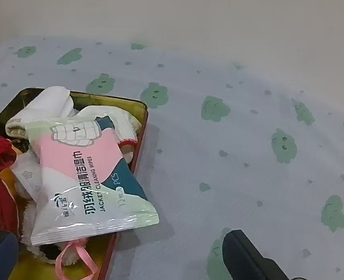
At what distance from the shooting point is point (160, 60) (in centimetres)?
47.5

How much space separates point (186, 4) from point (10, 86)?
36.4 cm

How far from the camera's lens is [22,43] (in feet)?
1.670

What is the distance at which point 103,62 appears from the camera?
1.490 ft

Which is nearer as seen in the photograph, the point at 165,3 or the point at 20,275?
the point at 20,275

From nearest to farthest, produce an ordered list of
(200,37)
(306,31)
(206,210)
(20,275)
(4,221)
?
(4,221) → (20,275) → (206,210) → (306,31) → (200,37)

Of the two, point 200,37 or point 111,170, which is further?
point 200,37

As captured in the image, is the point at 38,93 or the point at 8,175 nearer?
the point at 8,175

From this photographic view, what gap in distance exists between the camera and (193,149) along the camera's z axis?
12.75 inches

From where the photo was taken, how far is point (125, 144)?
9.86 inches

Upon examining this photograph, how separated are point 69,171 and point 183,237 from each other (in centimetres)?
13.1

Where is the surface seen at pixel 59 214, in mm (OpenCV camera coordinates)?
(-78, 52, 157)

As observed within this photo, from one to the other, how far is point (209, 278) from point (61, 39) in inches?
22.31

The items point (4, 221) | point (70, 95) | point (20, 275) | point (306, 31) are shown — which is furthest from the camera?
point (306, 31)

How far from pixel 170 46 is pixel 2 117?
14.34 inches

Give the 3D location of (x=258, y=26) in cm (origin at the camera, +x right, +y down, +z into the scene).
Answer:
(17.3, -21.4, 42.4)

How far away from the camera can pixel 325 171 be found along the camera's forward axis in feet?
1.094

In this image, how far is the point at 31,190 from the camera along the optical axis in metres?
0.182

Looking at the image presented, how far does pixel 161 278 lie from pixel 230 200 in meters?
0.119

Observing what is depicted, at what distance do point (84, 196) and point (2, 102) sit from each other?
295 mm

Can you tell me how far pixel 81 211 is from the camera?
0.542 ft

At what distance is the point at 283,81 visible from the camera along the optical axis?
478 millimetres

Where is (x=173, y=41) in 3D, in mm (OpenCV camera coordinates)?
(9, -205, 495)
